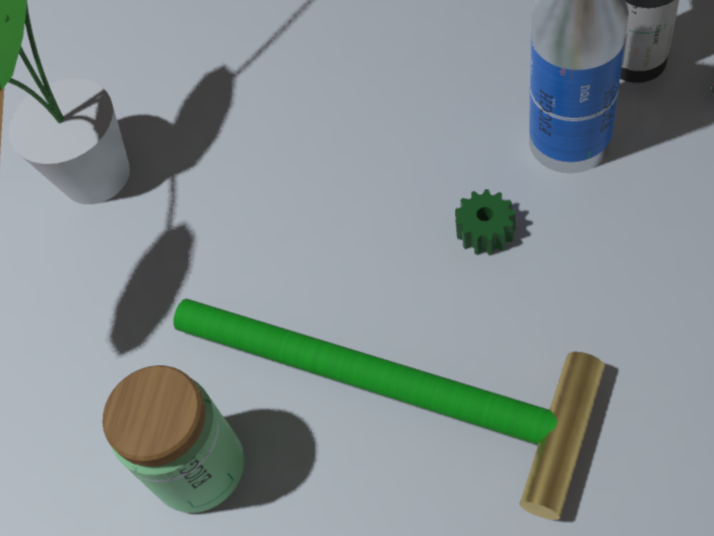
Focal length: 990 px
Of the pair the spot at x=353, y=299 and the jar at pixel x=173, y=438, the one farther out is the spot at x=353, y=299.
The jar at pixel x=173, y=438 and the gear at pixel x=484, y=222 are 11.2 in apart.
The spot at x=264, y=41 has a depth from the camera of 34.9 in.
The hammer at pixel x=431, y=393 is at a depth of 26.4 in.
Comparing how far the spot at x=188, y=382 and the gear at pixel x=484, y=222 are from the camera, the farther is the gear at pixel x=484, y=222.
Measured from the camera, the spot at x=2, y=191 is 33.1 in away.
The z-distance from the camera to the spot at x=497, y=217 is 28.9 in.
